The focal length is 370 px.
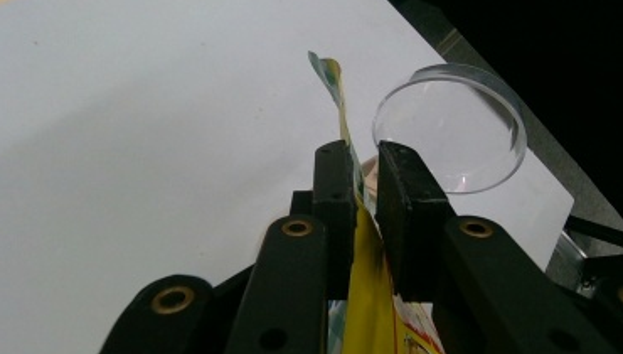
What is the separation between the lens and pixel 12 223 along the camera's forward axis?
23.9 centimetres

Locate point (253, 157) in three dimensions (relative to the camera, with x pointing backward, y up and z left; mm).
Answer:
(-308, 16, 48)

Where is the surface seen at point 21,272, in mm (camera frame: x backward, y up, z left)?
(-233, -58, 179)

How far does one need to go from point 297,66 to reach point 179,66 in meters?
0.107

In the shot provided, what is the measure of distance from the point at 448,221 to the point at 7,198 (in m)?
0.278

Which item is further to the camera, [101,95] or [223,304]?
[101,95]

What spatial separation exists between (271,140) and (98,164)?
0.131m

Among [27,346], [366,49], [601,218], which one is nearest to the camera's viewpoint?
[27,346]

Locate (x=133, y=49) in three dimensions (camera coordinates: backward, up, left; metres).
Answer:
(-0.300, 0.104, 0.144)

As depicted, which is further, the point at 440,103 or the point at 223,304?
the point at 440,103

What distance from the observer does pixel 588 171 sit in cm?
124.7

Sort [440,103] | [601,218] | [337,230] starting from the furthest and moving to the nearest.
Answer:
[601,218], [440,103], [337,230]

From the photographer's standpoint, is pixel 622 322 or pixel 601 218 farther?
pixel 601 218

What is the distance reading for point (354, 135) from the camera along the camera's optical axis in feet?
1.150

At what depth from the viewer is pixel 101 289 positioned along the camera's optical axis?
9.63 inches

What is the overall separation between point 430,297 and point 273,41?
315 mm

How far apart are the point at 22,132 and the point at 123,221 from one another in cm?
9.1

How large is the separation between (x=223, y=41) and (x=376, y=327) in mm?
306

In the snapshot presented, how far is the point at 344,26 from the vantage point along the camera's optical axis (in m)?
0.388

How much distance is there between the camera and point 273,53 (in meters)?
0.346

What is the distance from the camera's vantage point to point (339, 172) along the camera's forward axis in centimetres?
9.3

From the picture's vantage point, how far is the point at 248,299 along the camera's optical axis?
57mm

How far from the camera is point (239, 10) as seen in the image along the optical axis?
1.137ft
